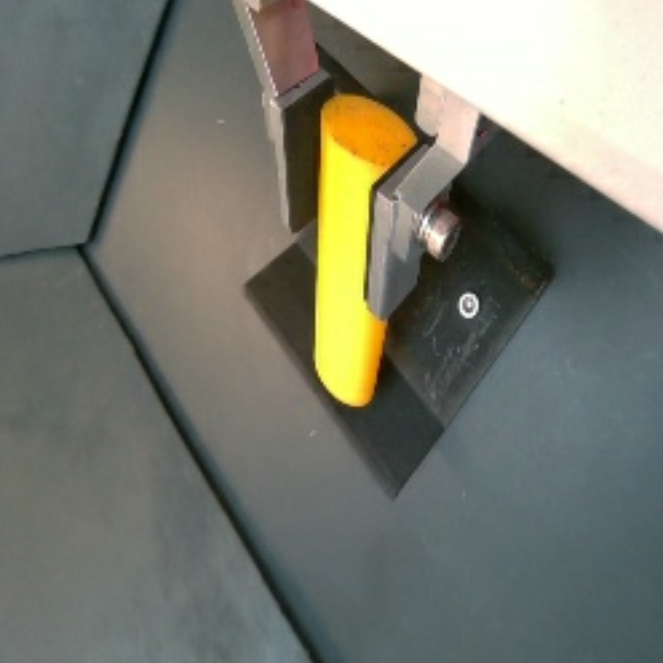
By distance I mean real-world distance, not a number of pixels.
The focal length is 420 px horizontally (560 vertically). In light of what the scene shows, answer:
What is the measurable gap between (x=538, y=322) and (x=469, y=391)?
0.04 metres

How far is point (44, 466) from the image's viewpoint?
11.84 inches

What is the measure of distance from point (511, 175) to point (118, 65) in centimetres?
28.1

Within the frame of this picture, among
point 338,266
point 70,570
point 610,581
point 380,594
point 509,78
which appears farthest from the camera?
point 70,570

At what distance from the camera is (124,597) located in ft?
0.90

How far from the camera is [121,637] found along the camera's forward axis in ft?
0.87

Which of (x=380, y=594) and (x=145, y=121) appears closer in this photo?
(x=380, y=594)

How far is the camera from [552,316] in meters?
0.20

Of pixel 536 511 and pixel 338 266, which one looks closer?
pixel 338 266

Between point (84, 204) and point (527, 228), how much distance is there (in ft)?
1.11

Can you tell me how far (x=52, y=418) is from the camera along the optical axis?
31.3 centimetres

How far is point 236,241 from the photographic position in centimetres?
28.5

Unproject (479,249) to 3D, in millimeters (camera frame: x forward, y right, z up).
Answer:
(203, 72, 30)

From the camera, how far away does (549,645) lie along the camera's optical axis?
20.7cm

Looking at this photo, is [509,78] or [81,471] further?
[81,471]

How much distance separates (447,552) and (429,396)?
0.218 feet

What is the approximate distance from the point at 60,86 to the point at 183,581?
285 mm

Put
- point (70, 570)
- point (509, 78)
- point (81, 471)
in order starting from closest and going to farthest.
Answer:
point (509, 78), point (70, 570), point (81, 471)

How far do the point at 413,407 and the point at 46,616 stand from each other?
258 mm

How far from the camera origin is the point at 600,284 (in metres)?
0.19

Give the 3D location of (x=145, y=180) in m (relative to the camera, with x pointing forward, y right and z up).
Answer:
(0.325, -0.146, 0.089)

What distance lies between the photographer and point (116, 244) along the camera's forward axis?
0.35m

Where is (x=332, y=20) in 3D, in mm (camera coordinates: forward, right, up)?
(240, 1, 136)
